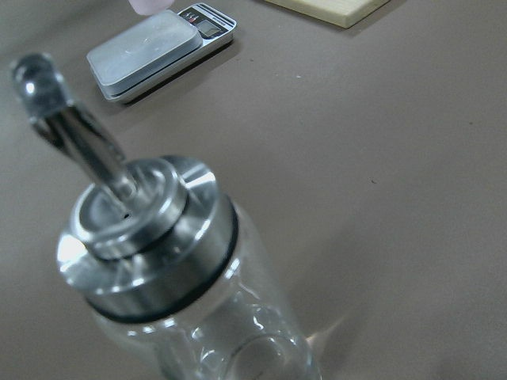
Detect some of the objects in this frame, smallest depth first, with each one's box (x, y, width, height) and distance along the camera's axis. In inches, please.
- glass oil dispenser bottle: [13, 55, 307, 325]; 4.2 in
- digital kitchen scale: [87, 3, 149, 100]; 18.9 in

